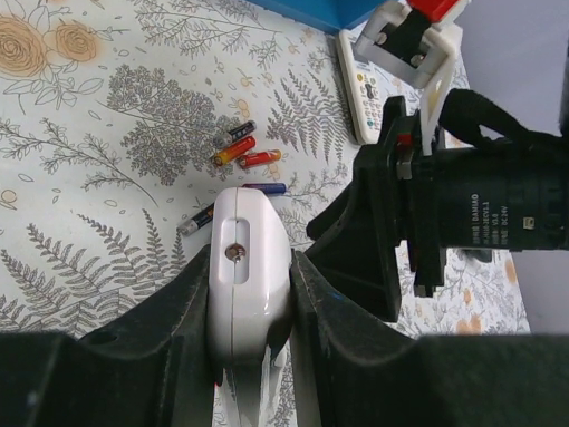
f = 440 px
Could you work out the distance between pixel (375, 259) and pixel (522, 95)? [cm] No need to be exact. Approx. 68cm
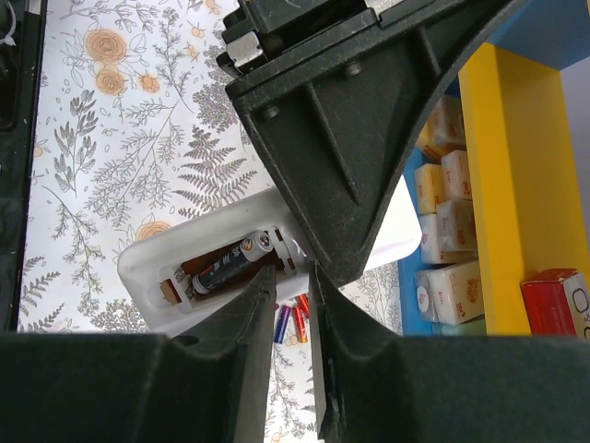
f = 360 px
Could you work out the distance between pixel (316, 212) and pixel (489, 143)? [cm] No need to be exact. Approx. 37cm
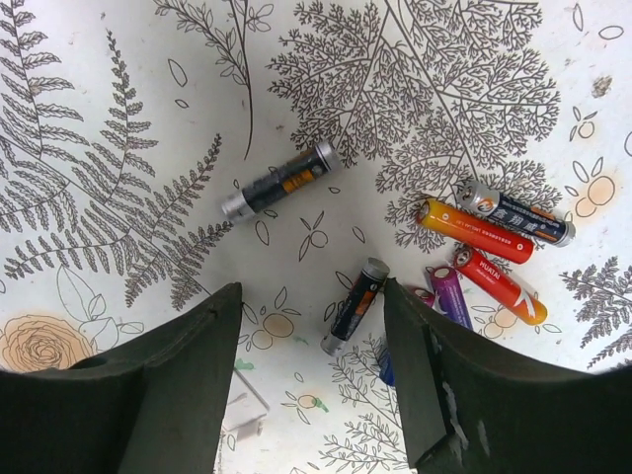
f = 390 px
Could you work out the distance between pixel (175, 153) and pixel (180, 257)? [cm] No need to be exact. Approx. 4cm
